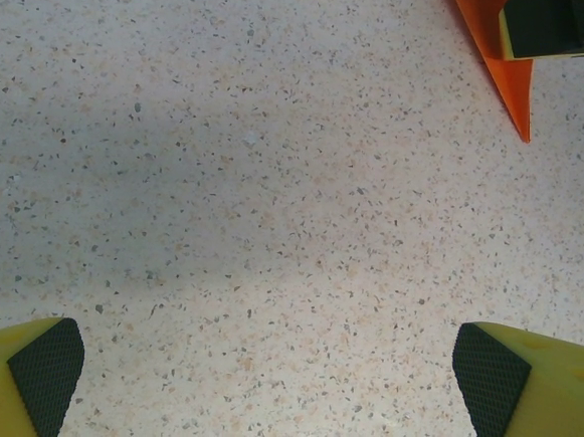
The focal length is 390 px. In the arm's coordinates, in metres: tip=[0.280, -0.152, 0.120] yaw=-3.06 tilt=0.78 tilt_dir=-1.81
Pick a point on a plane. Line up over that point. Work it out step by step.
Plane: pixel (483, 25)
Spot straight below the gripper: (203, 317)
Gap right in the picture: about 0.194 m
Gap up in the picture: about 0.203 m
Picture right, in the arm's axes = (cos(yaw), sin(yaw)) = (cos(-3.06), sin(-3.06)) = (-0.997, -0.082)
Picture up, in the arm's axes = (-sin(yaw), cos(yaw)) = (0.082, -0.997)
Move = gap right * picture right + gap up * picture up = 0.194 * (-0.997, -0.082) + 0.203 * (0.082, -0.997) = (-0.177, -0.218) m
New position = tip + move = (0.280, -0.152) + (-0.177, -0.218) = (0.103, -0.370) m
Length of the move = sqrt((-0.177)^2 + (-0.218)^2) = 0.281 m
Lined up before moving (within 0.02 m)? 0.281 >= 0.02, so no
